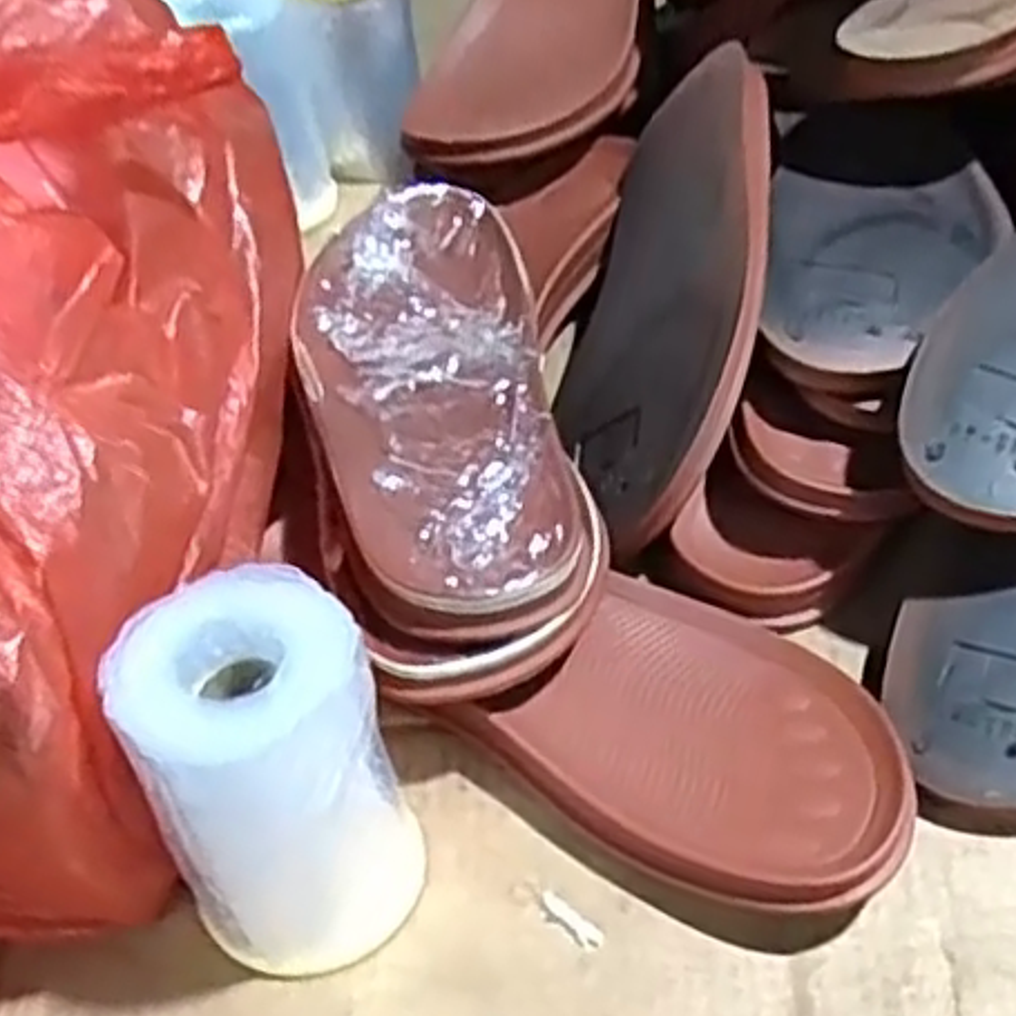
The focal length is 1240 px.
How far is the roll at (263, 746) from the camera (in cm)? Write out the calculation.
Endpoints: (190, 581), (367, 957)
True size ≈ 11.7 cm
Size in the image = √((367 - 190)² + (957 - 581)²) = 416 px
Depth = focal length × true size / size in the image = 1240 × 11.7 / 416 = 34.9 cm
